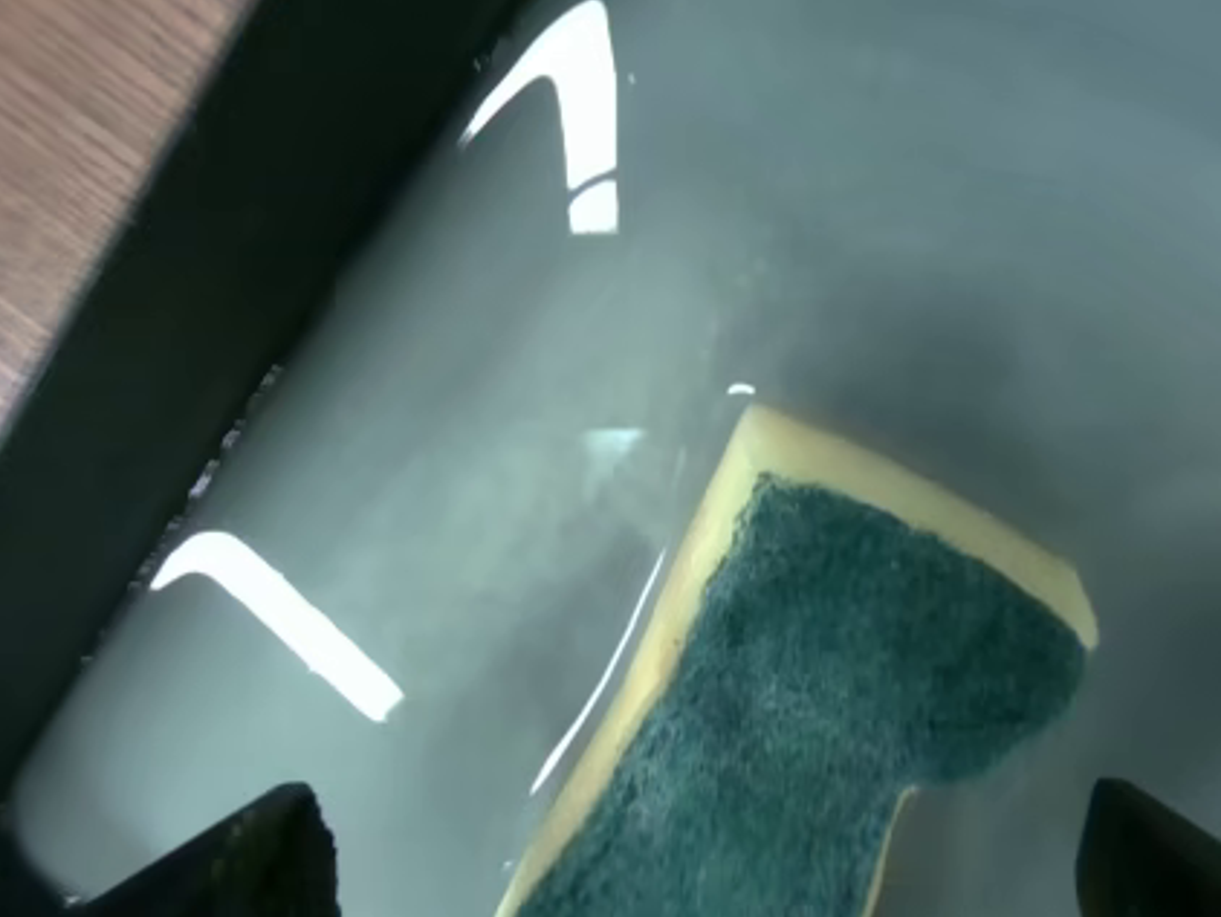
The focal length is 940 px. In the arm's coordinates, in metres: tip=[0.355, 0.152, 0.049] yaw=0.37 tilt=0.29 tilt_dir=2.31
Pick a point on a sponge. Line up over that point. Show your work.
Sponge: pixel (869, 634)
Where the gripper would land: (725, 713)
Error right in the picture ≈ 0.019 m
Error up in the picture ≈ 0.013 m
Picture right, in the arm's axes = (cos(yaw), sin(yaw)) = (cos(0.37), sin(0.37)) = (0.932, 0.362)
Picture up, in the arm's axes = (-sin(yaw), cos(yaw)) = (-0.362, 0.932)
Move = error right × picture right + error up × picture up = 0.019 × (0.932, 0.362) + 0.013 × (-0.362, 0.932) = (0.013, 0.019) m
Goal = tip + move = (0.355, 0.152) + (0.013, 0.019) = (0.368, 0.171) m
Length of the move = √(0.013² + 0.019²) = 0.023 m
Lined up to begin with (within 0.02 m)? 0.023 ≥ 0.02, so no
